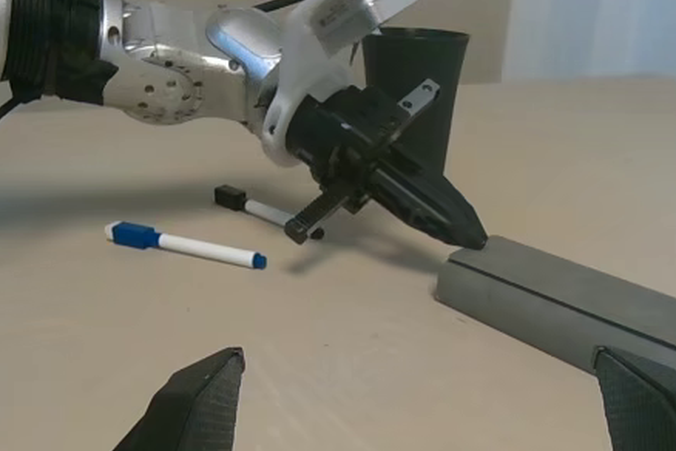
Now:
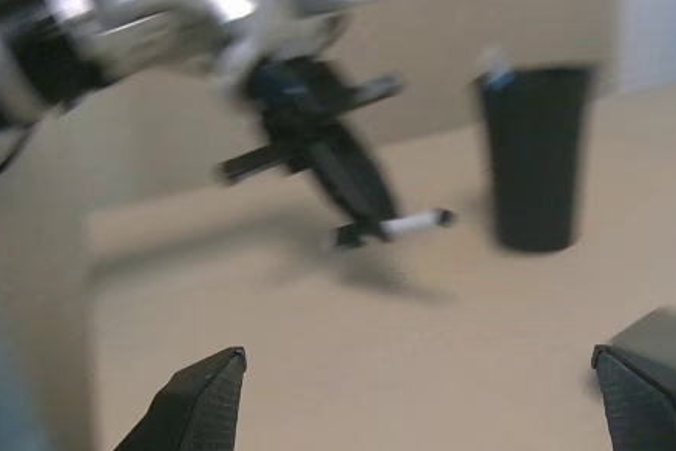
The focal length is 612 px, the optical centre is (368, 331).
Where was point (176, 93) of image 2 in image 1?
hidden
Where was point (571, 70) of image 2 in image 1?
[454, 32]
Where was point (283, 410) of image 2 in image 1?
[164, 292]
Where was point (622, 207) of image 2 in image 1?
[487, 167]
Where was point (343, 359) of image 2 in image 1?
[224, 257]
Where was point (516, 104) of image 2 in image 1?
[402, 52]
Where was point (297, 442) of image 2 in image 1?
[176, 317]
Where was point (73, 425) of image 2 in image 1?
out of view
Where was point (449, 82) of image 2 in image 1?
hidden
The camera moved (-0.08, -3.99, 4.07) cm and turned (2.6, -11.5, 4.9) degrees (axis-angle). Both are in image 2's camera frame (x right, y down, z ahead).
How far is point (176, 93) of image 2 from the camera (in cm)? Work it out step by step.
Match in image 1: hidden, so can't triangulate
Depth: about 102.9 cm
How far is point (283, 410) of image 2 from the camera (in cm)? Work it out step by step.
Match in image 1: (164, 292)
Lens distortion: small
With the camera's turn undone = (164, 292) rotated by (-2.6, 11.5, -4.9) degrees = (292, 333)
Shift in y = 333 - 410 = -77 px
Pixels from centre = 333 - 331 = 2 px
Depth = (focal length * move down - pixels from centre * move ahead) / shift = (612 * (-3.99) - 2 * 4.07) / (-77) = (-2441.88 - 8.14) / (-77) = -2450.02 / (-77) = 31.8 cm
